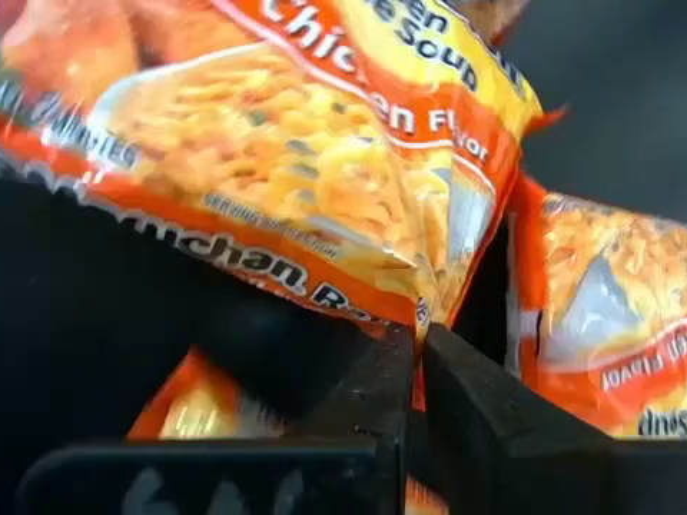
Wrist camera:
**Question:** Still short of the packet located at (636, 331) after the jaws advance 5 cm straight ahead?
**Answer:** No

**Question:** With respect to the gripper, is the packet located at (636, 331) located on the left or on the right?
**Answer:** Right

